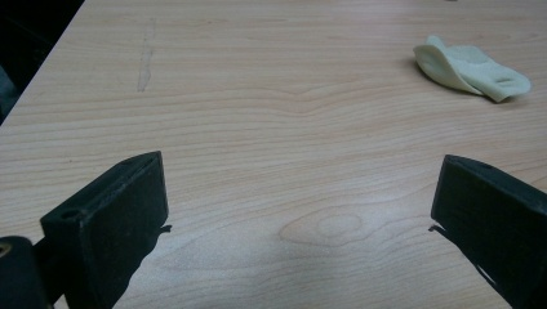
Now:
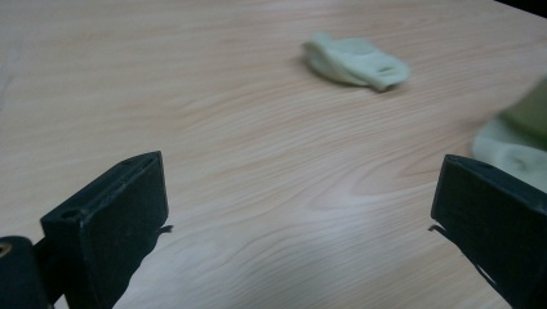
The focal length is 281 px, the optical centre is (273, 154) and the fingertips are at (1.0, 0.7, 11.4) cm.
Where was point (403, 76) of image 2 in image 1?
[524, 89]
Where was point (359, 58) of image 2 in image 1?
[473, 67]
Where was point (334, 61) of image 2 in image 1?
[451, 66]
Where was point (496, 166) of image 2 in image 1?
out of view
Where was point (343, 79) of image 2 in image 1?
[459, 85]
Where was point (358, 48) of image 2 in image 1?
[471, 56]
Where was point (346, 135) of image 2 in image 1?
[466, 140]
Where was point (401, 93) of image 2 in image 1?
[520, 106]
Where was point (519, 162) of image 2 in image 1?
out of view
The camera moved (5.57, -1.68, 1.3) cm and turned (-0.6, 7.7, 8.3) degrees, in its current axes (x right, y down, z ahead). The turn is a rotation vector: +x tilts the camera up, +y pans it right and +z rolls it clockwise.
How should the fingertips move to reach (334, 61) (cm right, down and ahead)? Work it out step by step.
In image 1: (451, 66)
Lens distortion: small
Without the rotation = (451, 66) rotated by (0.6, -7.7, -8.3) degrees = (389, 48)
Disparity in x = 389 − 334 = 55 px
Pixels from centre = 389 − 273 = 116 px
Depth = (focal length × move right − pixels from centre × move ahead) / disparity = (281 × 5.57 − 116 × 1.3) / 55 = (1565.17 − 150.8) / 55 = 1414.37 / 55 = 25.7 cm
Right of the camera ≈ 5.6 cm
Down from the camera ≈ -8.7 cm
Offset = (right, down, depth) − fingertips = (5.6, -8.7, 25.7) − (1.0, 0.7, 11.4) = (4.6, -9.4, 14.3) cm
Would closing now pinch that exact spot? no
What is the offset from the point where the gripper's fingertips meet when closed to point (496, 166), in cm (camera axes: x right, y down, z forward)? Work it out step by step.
In image 1: out of view, so can't triangulate
Depth ≈ 18.9 cm
Right of the camera ≈ 15.2 cm
Down from the camera ≈ 0.8 cm
Offset = (right, down, depth) − fingertips = (15.2, 0.8, 18.9) − (1.0, 0.7, 11.4) = (14.2, 0.1, 7.5) cm
Would closing now pinch that exact spot? no
